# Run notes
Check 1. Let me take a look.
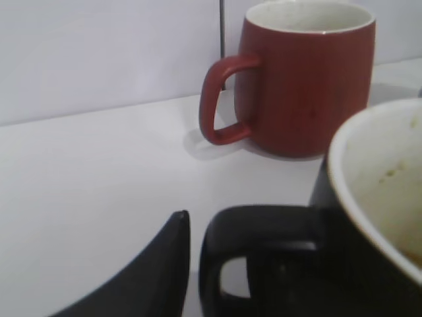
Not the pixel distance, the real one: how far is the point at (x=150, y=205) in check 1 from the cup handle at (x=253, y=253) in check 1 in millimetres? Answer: approximately 114 mm
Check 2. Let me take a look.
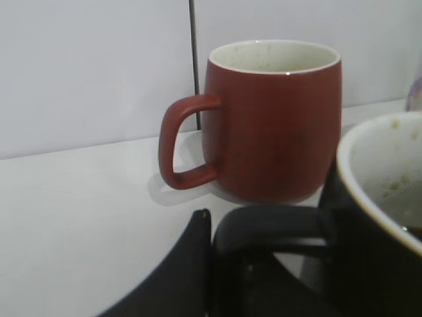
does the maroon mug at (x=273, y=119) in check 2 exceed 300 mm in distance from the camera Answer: no
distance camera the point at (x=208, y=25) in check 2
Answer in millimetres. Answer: approximately 263 mm
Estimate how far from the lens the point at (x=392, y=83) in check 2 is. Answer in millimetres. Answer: approximately 345 mm
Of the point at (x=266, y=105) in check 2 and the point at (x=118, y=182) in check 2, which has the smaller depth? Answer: the point at (x=266, y=105) in check 2
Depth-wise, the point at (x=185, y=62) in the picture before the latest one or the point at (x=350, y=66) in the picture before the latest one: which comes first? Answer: the point at (x=350, y=66) in the picture before the latest one
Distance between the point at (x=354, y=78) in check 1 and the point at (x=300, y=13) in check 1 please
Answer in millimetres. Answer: approximately 74 mm
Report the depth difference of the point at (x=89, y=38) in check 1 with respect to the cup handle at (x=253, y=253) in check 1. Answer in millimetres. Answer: approximately 168 mm
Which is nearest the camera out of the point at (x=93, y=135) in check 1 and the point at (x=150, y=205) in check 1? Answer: the point at (x=150, y=205) in check 1
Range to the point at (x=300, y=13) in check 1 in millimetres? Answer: approximately 235 mm
